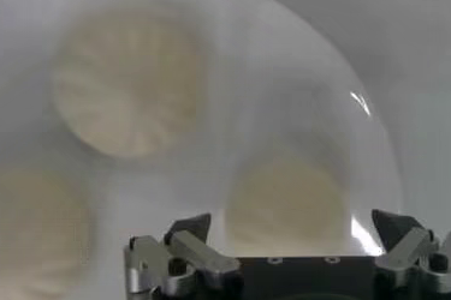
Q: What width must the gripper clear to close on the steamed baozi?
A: Roughly 8.4 centimeters.
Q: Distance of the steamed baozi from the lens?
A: Roughly 22.9 centimeters.
